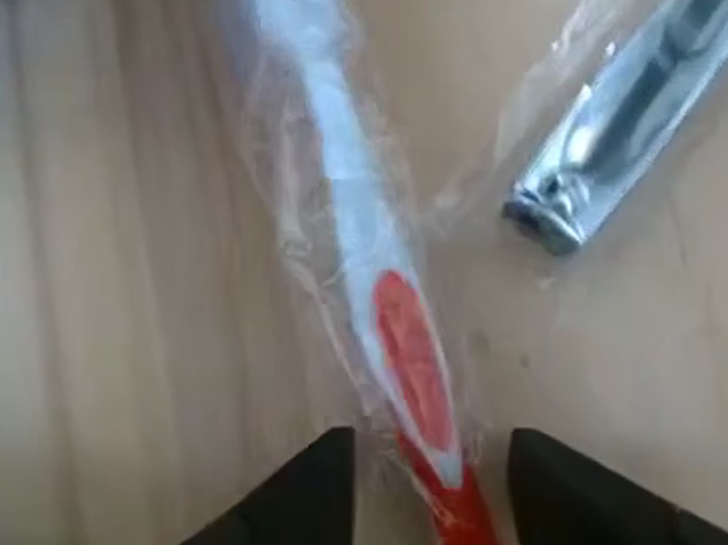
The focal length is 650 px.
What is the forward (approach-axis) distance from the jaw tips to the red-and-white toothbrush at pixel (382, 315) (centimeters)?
1.2 cm
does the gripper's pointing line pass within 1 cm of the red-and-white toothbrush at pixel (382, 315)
No
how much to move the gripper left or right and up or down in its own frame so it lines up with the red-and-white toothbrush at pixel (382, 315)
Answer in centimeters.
Left by 0.9 cm / up by 2.2 cm
